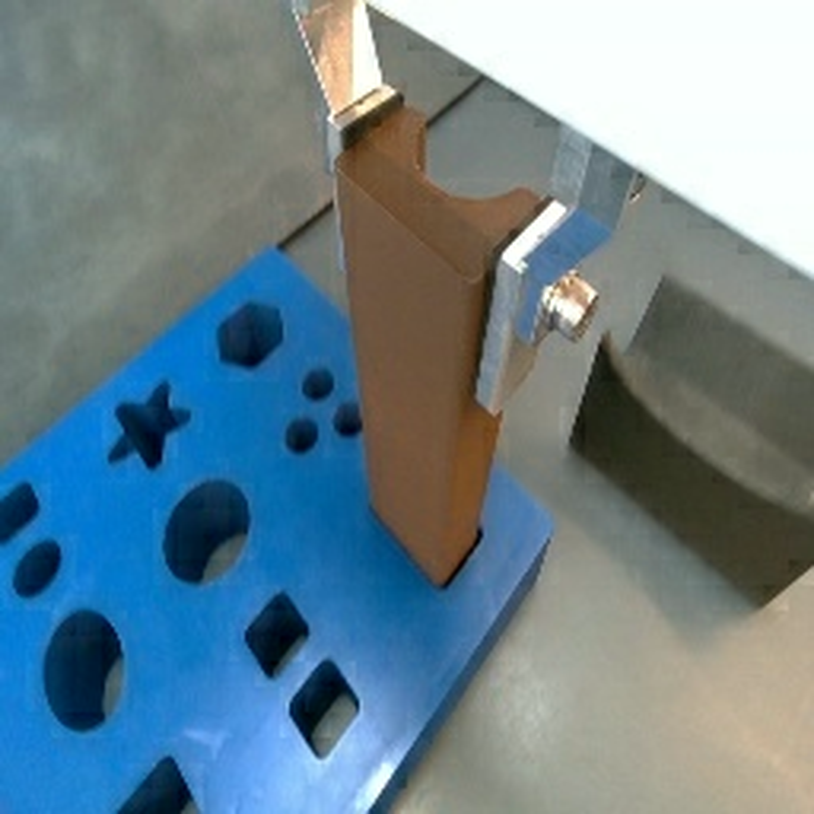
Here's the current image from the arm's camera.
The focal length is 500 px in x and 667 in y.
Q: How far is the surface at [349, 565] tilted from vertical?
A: 89°.
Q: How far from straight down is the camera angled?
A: 37°.
